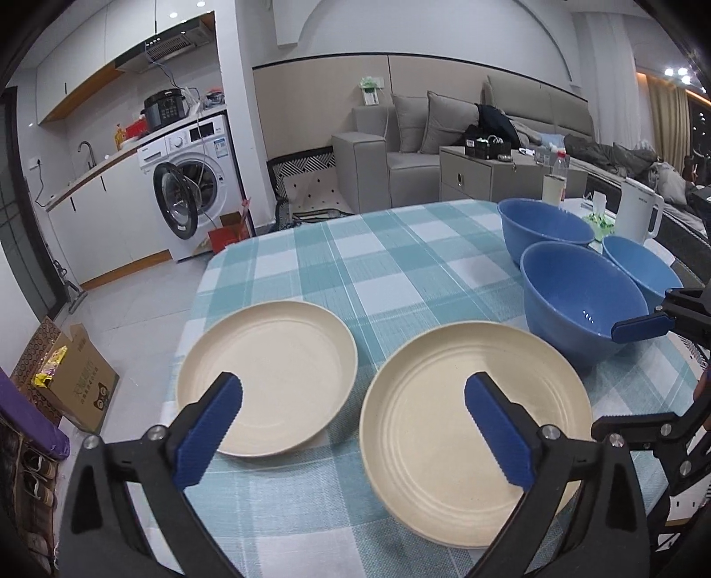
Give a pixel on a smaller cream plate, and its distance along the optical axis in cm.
266,378, 26.8 cm
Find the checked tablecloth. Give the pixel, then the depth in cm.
378,276, 39.9 cm
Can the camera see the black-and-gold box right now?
no
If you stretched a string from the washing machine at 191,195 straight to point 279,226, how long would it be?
68.4 cm
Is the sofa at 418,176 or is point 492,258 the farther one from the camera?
the sofa at 418,176
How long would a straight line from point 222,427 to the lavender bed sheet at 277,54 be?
There isn't a lavender bed sheet in this view.
